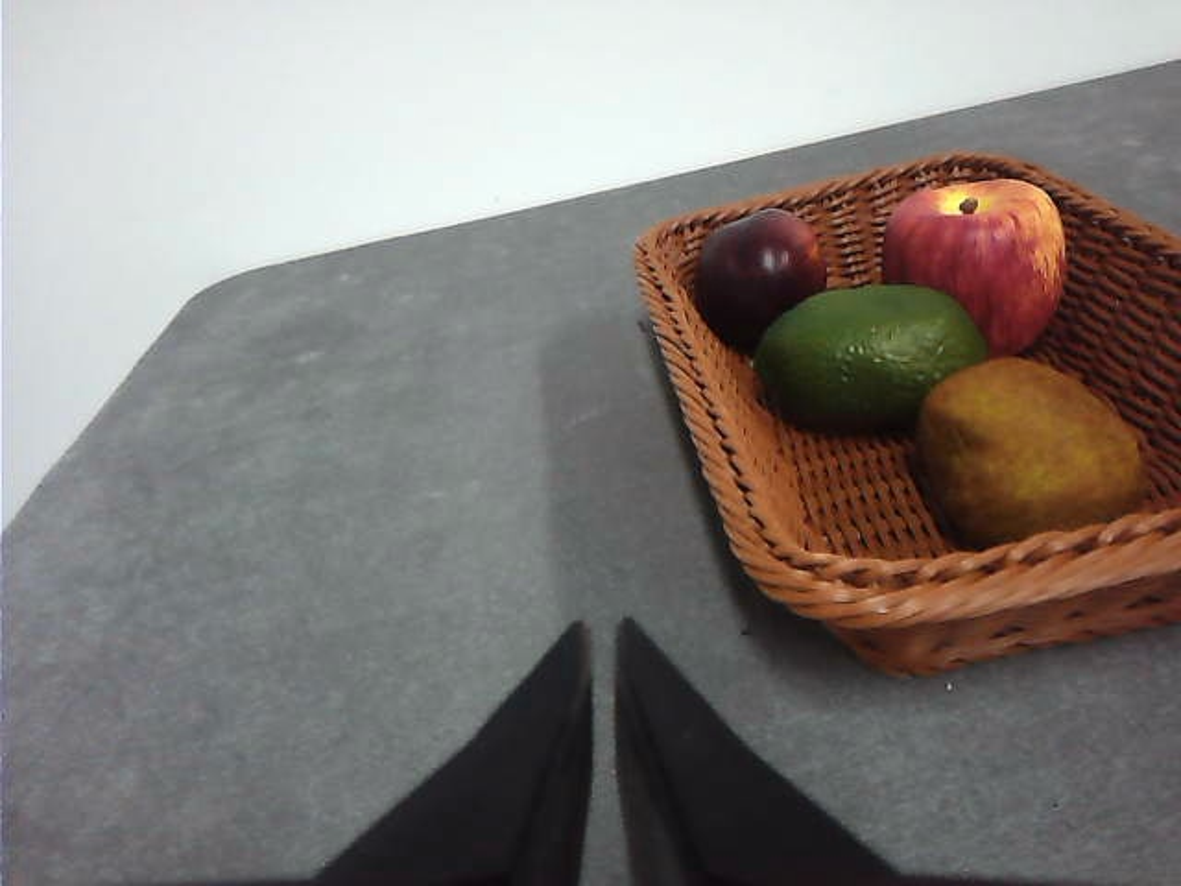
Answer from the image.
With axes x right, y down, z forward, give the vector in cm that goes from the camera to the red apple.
(14.4, -7.4, 32.5)
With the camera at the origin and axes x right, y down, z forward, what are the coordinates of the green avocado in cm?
(9.5, -3.4, 30.6)
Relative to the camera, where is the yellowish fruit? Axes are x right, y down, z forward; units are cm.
(12.3, 0.0, 24.6)
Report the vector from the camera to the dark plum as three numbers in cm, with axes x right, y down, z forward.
(6.8, -8.0, 37.9)
